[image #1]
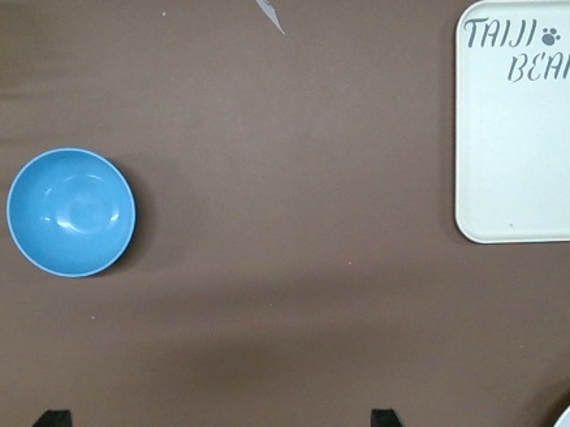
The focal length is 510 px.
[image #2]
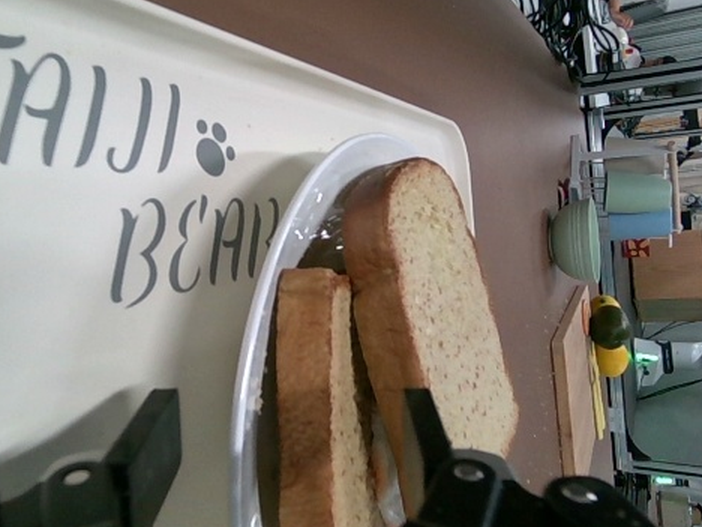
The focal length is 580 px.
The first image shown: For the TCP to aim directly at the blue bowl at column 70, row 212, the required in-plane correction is one hundred ninety-six millimetres to the left and forty-six millimetres up.
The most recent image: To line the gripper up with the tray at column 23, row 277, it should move sixty-one millimetres to the left and forty-five millimetres up.
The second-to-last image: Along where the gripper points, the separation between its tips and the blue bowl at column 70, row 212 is four hundred one millimetres.
